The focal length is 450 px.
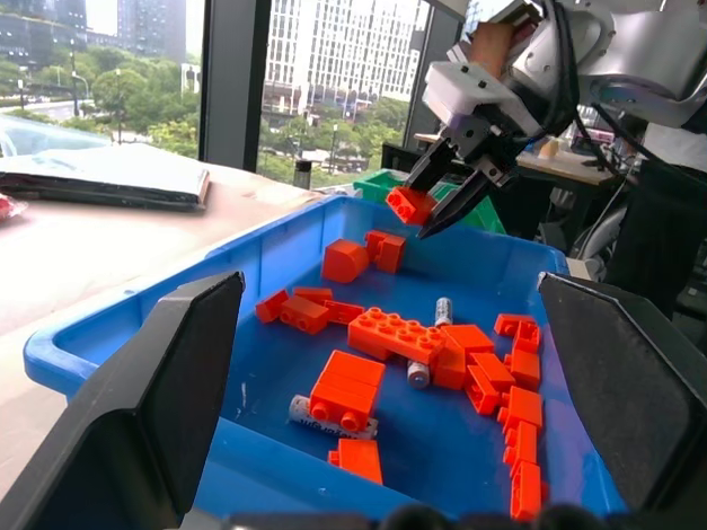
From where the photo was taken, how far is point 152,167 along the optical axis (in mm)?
604

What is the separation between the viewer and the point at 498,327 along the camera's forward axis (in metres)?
0.362

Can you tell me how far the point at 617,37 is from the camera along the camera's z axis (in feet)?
0.962

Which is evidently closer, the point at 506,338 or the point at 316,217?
the point at 506,338

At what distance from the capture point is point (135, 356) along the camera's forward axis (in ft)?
0.217

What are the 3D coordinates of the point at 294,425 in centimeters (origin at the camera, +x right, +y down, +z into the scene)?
(-3.1, 8.4, 23.4)

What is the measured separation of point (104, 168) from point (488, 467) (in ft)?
1.818

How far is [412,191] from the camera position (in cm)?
39.0

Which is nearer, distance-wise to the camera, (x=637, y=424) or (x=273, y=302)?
(x=637, y=424)

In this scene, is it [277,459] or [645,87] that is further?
[645,87]

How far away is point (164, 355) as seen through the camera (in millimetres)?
66

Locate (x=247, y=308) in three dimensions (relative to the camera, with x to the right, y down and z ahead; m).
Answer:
(-0.076, 0.031, 0.323)

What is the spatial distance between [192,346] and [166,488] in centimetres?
2.2

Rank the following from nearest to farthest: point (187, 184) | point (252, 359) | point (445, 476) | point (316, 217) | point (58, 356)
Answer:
1. point (58, 356)
2. point (445, 476)
3. point (252, 359)
4. point (316, 217)
5. point (187, 184)

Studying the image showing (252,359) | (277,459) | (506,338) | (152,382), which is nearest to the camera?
(152,382)

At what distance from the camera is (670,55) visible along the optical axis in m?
0.280

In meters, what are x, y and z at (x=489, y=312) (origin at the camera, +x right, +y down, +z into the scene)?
(0.120, 0.043, 0.398)

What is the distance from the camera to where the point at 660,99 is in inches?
11.75

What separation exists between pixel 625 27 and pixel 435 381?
0.261 meters

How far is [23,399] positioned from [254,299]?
0.486 feet

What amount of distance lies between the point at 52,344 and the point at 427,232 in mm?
292

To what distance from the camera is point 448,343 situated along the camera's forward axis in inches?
12.05

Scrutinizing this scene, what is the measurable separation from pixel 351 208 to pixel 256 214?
155 mm
